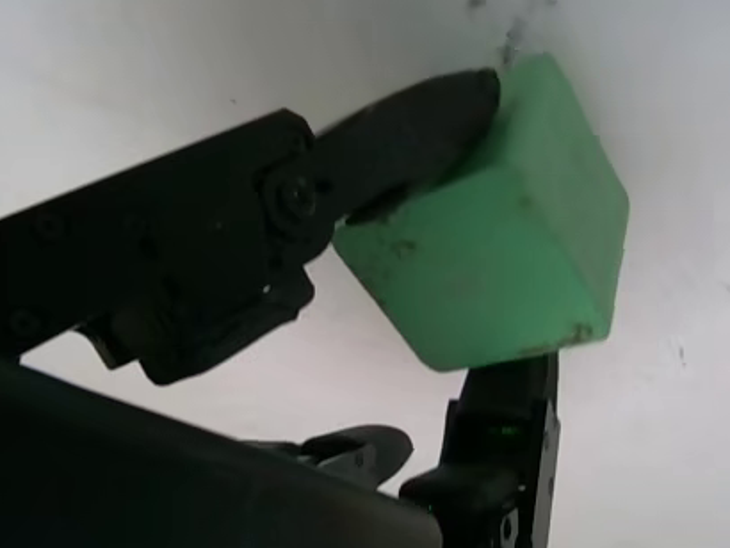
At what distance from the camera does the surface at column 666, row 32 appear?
Approximately 7.0 in.
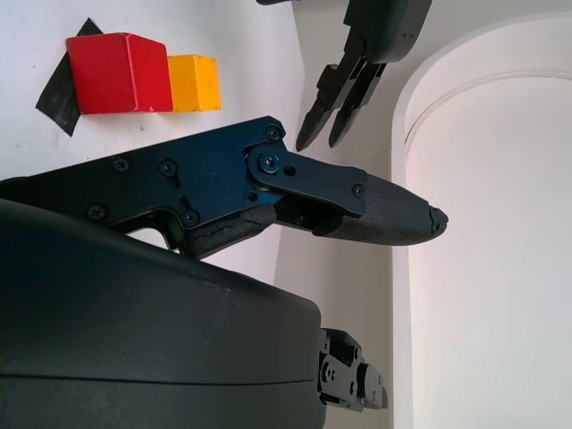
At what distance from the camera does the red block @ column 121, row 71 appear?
Approximately 9.0 in.
